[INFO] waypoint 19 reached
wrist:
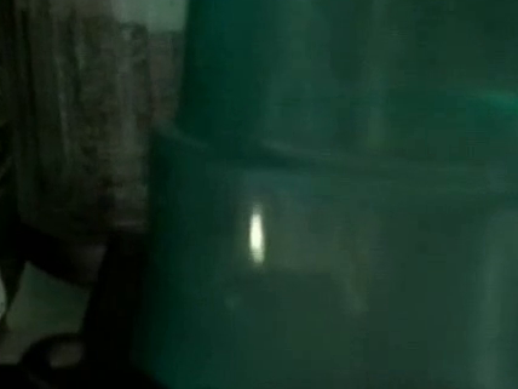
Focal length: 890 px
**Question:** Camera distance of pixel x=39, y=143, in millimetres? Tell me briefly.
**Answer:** The range from the camera to pixel x=39, y=143 is 203 mm.

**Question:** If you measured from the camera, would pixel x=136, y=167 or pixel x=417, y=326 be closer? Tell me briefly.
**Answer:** Between pixel x=136, y=167 and pixel x=417, y=326, the one more in the foreground is pixel x=417, y=326.

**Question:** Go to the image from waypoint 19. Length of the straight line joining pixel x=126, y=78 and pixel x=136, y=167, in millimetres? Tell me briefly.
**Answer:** Straight-line distance, pixel x=126, y=78 to pixel x=136, y=167: 21 mm.

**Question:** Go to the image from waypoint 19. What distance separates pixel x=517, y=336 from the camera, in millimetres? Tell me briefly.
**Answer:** Relative to the camera, pixel x=517, y=336 sits at a depth of 134 mm.

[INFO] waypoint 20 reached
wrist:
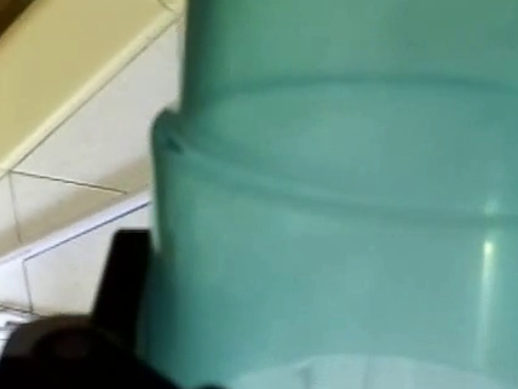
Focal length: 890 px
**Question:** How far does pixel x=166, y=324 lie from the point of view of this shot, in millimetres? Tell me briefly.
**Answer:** In this image, the depth of pixel x=166, y=324 is roughly 147 mm.

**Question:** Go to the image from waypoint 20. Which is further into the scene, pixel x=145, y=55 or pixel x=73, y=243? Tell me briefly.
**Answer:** Out of pixel x=145, y=55 and pixel x=73, y=243, the one further from the camera is pixel x=73, y=243.

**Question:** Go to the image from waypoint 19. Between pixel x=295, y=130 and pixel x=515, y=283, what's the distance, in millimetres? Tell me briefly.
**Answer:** The actual distance between pixel x=295, y=130 and pixel x=515, y=283 is close to 40 mm.

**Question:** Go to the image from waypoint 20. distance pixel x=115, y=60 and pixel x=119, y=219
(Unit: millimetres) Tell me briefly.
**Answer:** Measured in 3D, the distance from pixel x=115, y=60 to pixel x=119, y=219 is 101 mm.

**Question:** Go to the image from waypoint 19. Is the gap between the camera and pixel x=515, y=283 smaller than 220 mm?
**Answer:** yes

